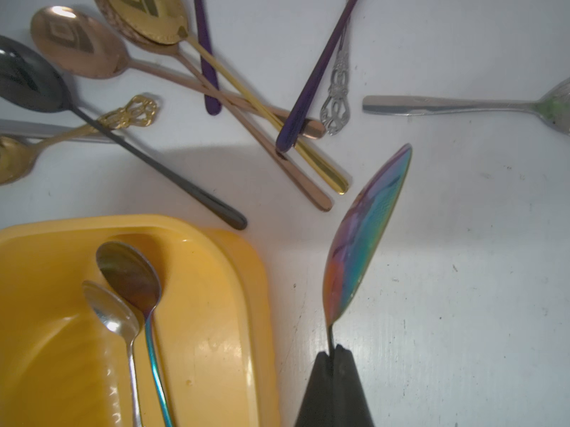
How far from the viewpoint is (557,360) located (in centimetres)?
14.6

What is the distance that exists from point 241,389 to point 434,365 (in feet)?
0.482

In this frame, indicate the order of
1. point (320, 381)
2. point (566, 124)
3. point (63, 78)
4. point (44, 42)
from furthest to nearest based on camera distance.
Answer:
point (63, 78), point (44, 42), point (566, 124), point (320, 381)

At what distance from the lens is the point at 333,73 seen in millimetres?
173

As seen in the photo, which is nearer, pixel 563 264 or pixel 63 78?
pixel 563 264

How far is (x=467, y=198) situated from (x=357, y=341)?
0.126 meters

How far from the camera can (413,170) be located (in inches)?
6.43

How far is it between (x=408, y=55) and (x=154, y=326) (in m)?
0.268

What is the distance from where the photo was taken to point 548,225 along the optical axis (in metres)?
0.146

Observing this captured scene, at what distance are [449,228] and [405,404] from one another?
128 millimetres

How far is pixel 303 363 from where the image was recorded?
179 millimetres

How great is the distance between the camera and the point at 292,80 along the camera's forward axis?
17.9cm

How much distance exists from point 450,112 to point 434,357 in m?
0.166

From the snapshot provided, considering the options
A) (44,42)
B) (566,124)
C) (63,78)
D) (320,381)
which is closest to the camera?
(320,381)

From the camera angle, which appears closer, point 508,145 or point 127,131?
point 508,145

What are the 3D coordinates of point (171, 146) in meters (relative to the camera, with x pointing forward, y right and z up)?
(0.197, -0.085, 0.047)

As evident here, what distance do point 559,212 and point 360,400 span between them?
0.195m

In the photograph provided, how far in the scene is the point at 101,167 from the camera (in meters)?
0.208

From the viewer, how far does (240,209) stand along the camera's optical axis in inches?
7.39

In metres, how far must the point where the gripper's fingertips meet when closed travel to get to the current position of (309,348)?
0.097

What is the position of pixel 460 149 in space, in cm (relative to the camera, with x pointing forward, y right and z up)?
(15.7, 12.4, 4.3)

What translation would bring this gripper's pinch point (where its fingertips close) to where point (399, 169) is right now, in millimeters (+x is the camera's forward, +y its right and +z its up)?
(15, 37, 73)

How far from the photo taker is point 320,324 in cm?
17.7

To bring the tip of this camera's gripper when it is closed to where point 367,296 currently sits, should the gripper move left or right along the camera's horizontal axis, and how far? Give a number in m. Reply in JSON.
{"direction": "right", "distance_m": 0.045}

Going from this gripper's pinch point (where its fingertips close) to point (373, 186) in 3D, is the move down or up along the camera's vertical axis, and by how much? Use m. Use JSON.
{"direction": "up", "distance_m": 0.066}

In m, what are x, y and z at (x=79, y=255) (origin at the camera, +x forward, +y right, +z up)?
(0.178, -0.136, -0.027)
